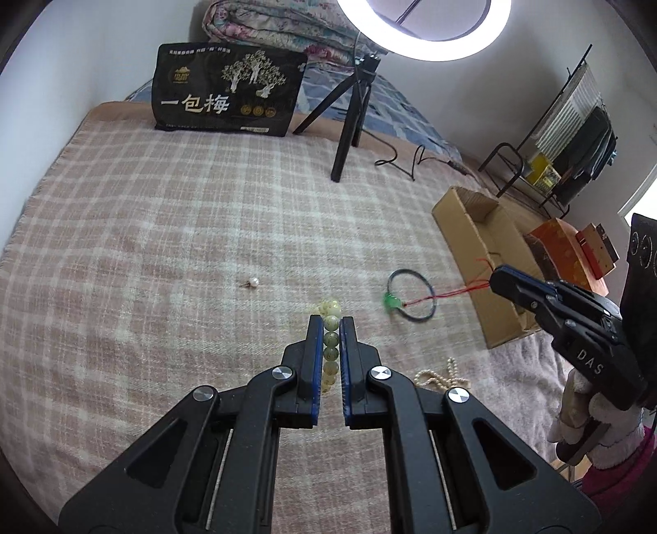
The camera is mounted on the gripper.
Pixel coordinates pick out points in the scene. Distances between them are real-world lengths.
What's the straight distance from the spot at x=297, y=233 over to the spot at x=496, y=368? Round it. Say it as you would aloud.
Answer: thirty-two centimetres
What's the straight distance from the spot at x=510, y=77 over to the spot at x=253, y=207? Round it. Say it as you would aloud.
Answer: two hundred sixteen centimetres
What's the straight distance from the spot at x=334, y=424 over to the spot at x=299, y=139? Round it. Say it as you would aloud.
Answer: forty-one centimetres
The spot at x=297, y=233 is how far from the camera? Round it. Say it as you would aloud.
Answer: twenty-eight centimetres
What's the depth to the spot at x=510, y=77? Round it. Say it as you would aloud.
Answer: one hundred sixteen centimetres
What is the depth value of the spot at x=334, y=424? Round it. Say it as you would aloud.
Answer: eighteen centimetres
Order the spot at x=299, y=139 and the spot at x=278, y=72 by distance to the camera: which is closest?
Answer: the spot at x=278, y=72
